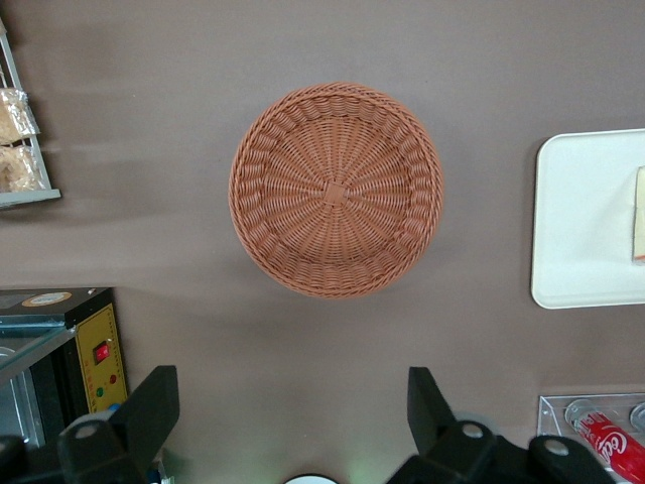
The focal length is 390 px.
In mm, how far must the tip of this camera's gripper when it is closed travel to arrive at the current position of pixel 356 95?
426

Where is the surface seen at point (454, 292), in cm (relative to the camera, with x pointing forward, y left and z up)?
(61.9, -20.4, -7.2)

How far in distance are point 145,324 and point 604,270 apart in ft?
2.416

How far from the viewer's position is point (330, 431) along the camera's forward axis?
67.6 centimetres

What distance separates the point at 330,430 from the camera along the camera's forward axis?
0.675m

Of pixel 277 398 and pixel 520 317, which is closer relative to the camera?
pixel 520 317

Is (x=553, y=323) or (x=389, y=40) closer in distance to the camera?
(x=389, y=40)

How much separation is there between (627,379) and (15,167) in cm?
100.4

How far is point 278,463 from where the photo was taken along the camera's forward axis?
0.692 metres

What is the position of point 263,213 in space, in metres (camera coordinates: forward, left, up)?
(0.583, 0.092, 0.051)

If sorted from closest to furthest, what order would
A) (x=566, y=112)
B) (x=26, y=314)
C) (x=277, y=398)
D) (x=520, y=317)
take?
(x=26, y=314)
(x=566, y=112)
(x=520, y=317)
(x=277, y=398)

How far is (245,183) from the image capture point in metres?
0.548

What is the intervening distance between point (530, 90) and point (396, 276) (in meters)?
0.327

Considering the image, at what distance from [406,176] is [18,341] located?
0.562 m

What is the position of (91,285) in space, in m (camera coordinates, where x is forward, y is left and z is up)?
(0.629, 0.379, -0.062)

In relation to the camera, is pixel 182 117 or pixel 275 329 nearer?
pixel 182 117

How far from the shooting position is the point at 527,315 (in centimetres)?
62.4

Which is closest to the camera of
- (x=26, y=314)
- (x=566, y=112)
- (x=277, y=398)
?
(x=26, y=314)

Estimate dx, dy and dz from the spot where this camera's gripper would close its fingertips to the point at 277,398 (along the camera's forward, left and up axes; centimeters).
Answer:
(50.1, 6.9, -20.6)

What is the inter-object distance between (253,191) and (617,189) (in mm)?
538

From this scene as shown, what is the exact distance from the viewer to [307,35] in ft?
1.783

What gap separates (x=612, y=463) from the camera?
58.5 centimetres

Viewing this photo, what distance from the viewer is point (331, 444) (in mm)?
681

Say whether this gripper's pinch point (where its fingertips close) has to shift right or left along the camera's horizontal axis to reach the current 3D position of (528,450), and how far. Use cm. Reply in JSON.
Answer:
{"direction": "right", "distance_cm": 6.4}

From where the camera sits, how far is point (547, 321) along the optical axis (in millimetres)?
625

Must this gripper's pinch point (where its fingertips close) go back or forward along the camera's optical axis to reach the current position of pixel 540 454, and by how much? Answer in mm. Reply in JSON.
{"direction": "back", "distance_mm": 70}

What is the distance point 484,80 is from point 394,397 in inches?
20.26
